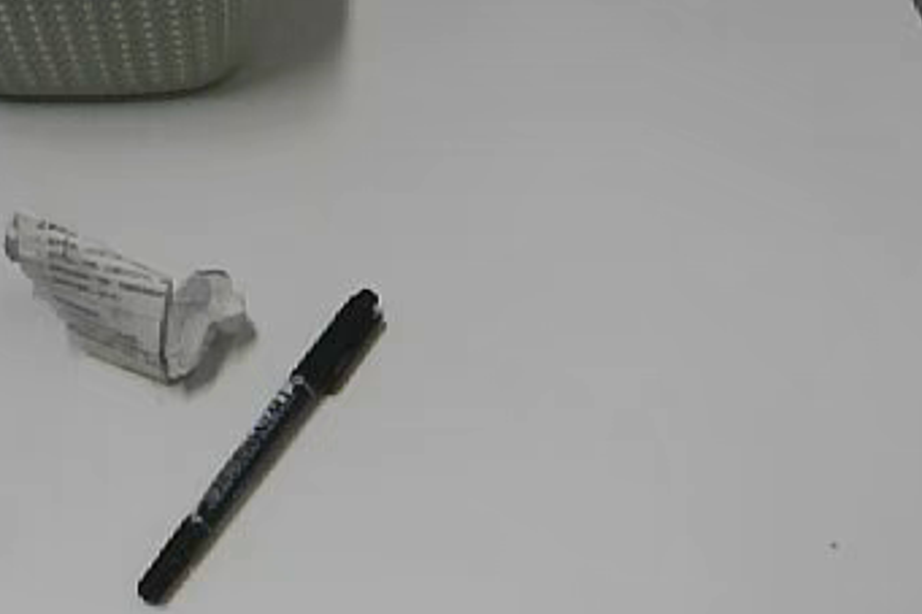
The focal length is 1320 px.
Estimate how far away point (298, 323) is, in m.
0.461
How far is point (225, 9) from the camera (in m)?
0.508
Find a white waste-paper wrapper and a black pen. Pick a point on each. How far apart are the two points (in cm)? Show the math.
White waste-paper wrapper: at (139, 320), depth ≈ 42.6 cm
Black pen: at (333, 355), depth ≈ 44.0 cm
Gap in the image plane ≈ 6.1 cm
Depth gap = 44.0 - 42.6 = 1.4 cm
Total distance = sqrt(gap in the image plane^2 + depth gap^2) = sqrt(6.1^2 + 1.4^2) = 6.3 cm
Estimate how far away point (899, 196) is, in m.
0.509
